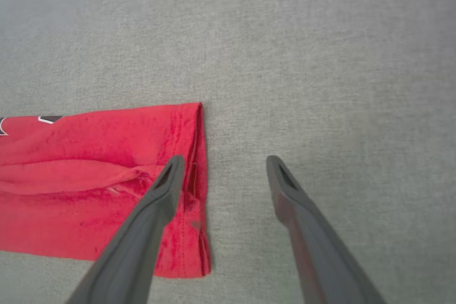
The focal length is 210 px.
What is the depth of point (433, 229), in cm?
12.0
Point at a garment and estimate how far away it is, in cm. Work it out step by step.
Location: (53, 174)
Edge pixels: (75, 115), (80, 259)
Apparent span = √((80 − 75)² + (259 − 115)²) = 144 px
True span ≈ 12.7 cm
Depth = focal length × true span / apparent span = 210 × 12.7 / 144 = 18.5 cm
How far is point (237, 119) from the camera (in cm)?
16.0
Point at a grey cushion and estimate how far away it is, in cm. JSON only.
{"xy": [342, 84], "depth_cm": 14.7}
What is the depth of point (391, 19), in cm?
14.8
